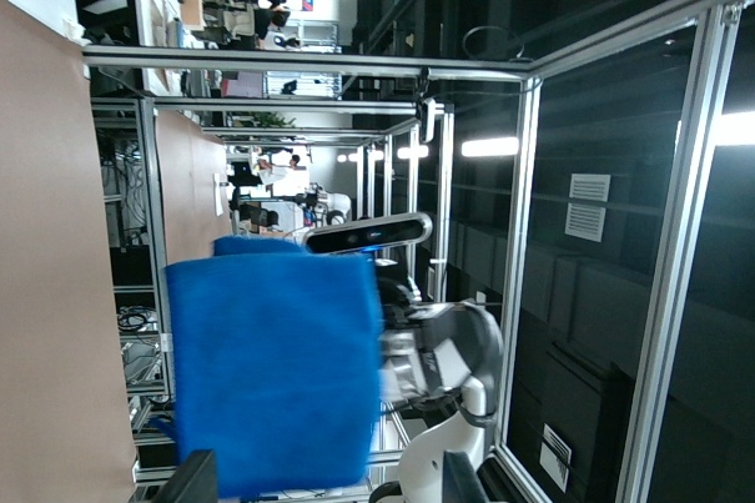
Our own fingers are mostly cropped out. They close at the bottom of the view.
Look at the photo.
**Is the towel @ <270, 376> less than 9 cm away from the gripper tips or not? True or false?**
True

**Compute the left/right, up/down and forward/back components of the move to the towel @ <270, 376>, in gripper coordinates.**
2.8 cm left; 2.8 cm up; 4.3 cm forward

